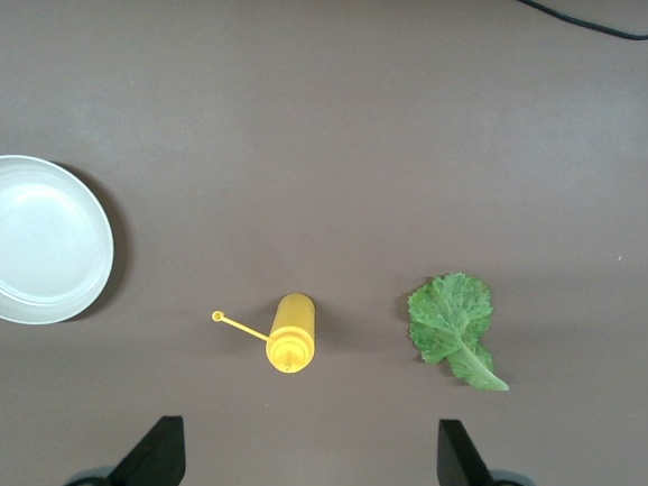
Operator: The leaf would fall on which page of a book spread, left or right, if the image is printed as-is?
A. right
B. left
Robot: A. right
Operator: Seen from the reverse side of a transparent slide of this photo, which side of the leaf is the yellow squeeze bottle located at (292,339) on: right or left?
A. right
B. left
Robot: A. right
